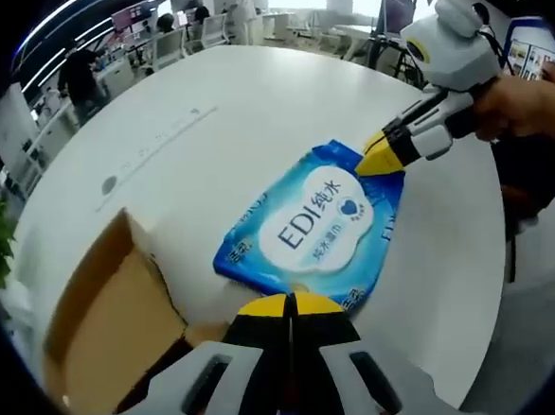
- What's the difference between how far the white table at pixel column 218, row 102 is and how far the blue wipes pack at pixel column 313, row 230 is from the camera?
- 0.189 m
- What depth does the camera see point column 440, row 94 at?
- 0.113 m
- Which of point column 387, row 56 and point column 367, row 277 is at the greater distance from the camera?
- Point column 387, row 56
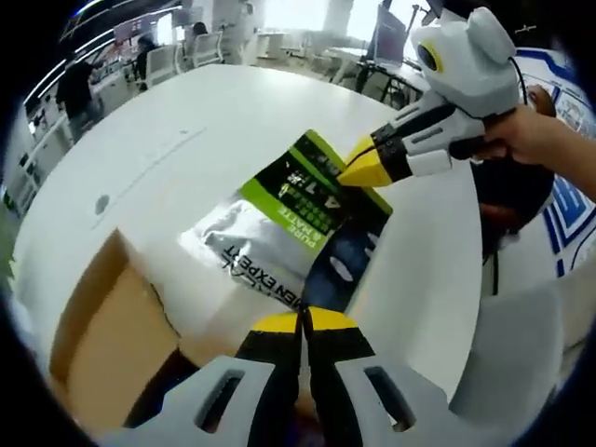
- What's the difference between how far point column 206, row 177 is and how far the soft pouch at pixel column 288, row 223 is from the camera?
- 0.103 m
- What depth does the camera see point column 357, row 198 at?
- 0.182 m
- Which of point column 345, row 128 and point column 256, row 236 is at the greater distance from the camera?
- Point column 345, row 128
